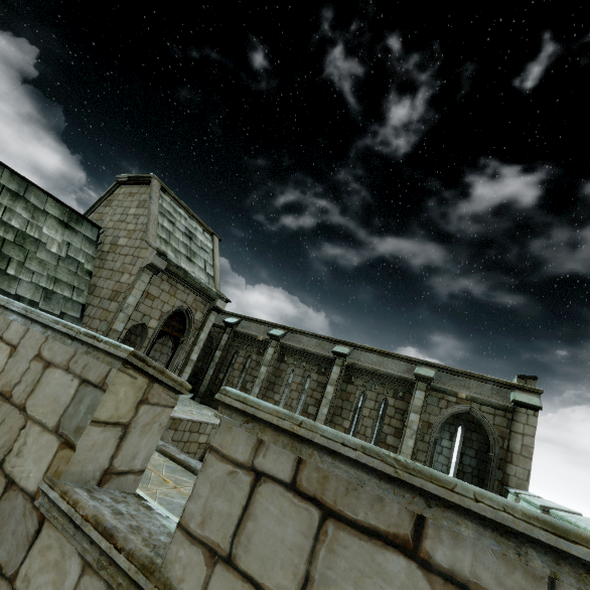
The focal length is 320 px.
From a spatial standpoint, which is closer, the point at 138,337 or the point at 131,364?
the point at 131,364

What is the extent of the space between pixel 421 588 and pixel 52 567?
184cm

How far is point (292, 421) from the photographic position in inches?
58.4

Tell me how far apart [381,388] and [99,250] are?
1305cm

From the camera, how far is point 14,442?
2.22m

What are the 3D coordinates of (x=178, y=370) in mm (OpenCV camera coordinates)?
(-4843, 3157, 13519)

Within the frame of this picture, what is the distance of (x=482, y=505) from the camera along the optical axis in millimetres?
1083

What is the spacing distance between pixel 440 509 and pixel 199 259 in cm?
1476

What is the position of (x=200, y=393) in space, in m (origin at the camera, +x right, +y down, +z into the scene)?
(-5.02, 5.28, 17.30)

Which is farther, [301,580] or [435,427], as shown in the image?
[435,427]

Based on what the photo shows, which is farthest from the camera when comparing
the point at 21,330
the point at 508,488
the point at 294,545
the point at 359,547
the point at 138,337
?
the point at 138,337

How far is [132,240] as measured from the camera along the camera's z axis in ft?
40.5

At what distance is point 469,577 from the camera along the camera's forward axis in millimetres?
1037

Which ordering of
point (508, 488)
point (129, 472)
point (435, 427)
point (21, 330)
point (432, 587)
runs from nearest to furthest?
1. point (432, 587)
2. point (129, 472)
3. point (21, 330)
4. point (508, 488)
5. point (435, 427)

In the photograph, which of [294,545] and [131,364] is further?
[131,364]

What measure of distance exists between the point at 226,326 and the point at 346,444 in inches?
695

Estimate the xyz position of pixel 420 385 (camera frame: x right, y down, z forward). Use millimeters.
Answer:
(5151, 3714, 13090)

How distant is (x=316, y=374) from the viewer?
15.5 m

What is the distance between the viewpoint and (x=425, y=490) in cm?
116

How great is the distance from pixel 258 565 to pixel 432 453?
42.8 ft

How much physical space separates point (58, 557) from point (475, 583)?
6.52 ft

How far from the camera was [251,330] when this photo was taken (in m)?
18.1

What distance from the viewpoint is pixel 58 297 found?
431 inches
